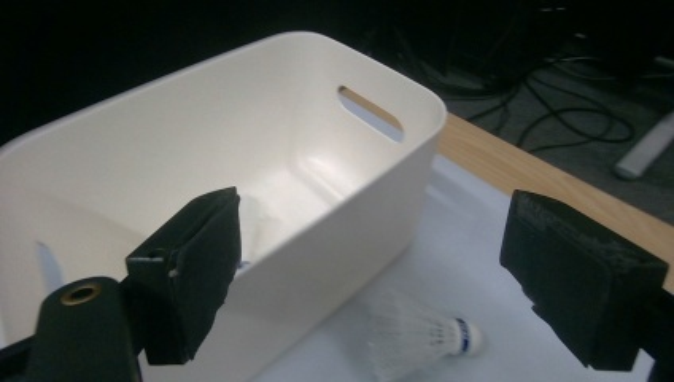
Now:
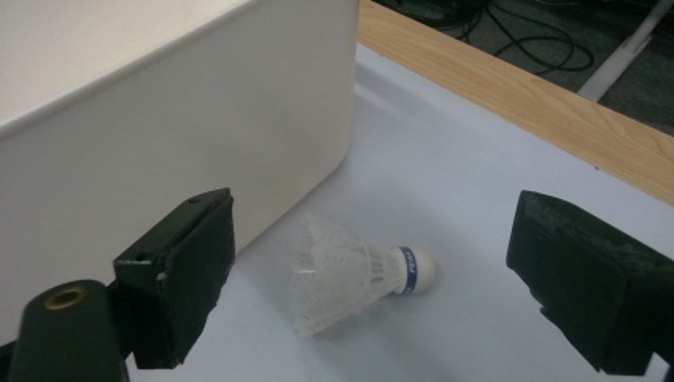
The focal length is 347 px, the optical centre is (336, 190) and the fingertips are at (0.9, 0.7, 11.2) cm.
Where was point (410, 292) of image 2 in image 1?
[463, 354]
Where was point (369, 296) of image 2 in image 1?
[432, 355]
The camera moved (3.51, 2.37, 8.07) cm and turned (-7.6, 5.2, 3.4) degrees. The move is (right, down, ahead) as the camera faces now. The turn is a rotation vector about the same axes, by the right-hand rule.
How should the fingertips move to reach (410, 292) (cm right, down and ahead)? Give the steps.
In image 1: (463, 354)
Lens distortion: small, but there's too little parallax to triangulate reliably
Estimated depth ≈ 19.4 cm
Right of the camera = (x − centre x) × depth / focal length = (410 − 336) × 19.4 / 347 = 4.1 cm
Down from the camera = (y − centre y) × depth / focal length = (292 − 190) × 19.4 / 347 = 5.7 cm
Offset = (right, down, depth) − fingertips = (4.1, 5.7, 19.4) − (0.9, 0.7, 11.2) = (3.2, 5.0, 8.2) cm
Is that point where the fingertips would close? no
